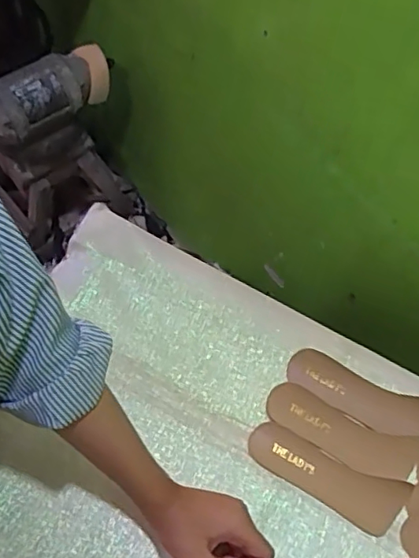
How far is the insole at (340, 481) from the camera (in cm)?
56.8
